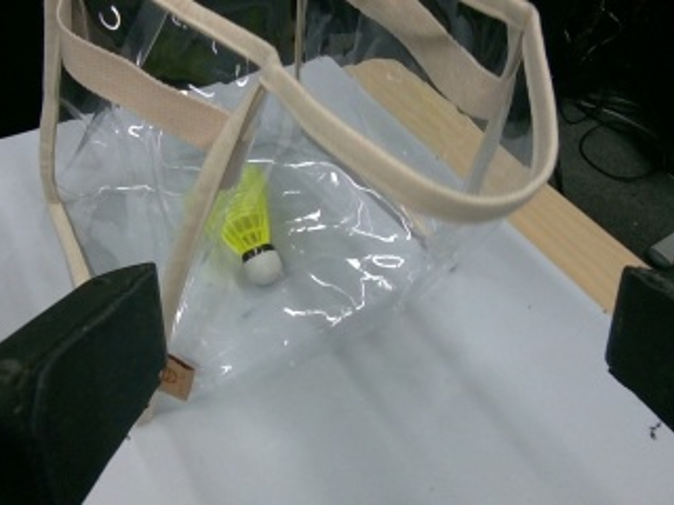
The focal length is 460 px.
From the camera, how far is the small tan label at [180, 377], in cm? The depth is 24.8 cm.
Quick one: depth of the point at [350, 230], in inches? The point at [350, 230] sits about 14.7 in away.
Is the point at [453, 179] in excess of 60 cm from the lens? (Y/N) N.
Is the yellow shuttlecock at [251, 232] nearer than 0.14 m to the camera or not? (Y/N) N.
